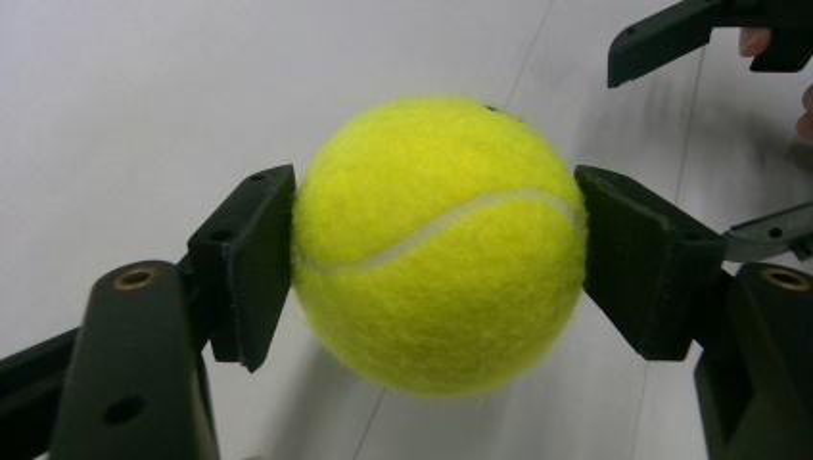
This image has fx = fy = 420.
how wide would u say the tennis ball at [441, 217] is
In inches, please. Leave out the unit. 2.0
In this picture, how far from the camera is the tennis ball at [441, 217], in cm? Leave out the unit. 6.0
